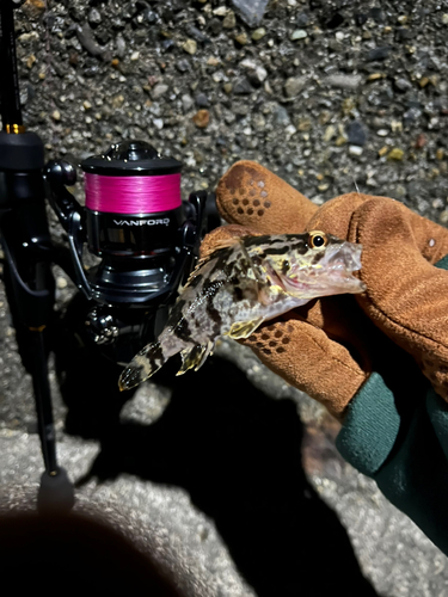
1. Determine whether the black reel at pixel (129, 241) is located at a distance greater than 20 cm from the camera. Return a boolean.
true
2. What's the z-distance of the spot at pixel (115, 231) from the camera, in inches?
11.8 in
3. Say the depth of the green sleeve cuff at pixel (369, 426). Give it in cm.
27.6 cm
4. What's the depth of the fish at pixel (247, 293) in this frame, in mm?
262 mm
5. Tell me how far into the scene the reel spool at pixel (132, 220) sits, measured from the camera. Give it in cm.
29.7 cm
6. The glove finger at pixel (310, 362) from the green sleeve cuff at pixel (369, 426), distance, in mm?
39 mm
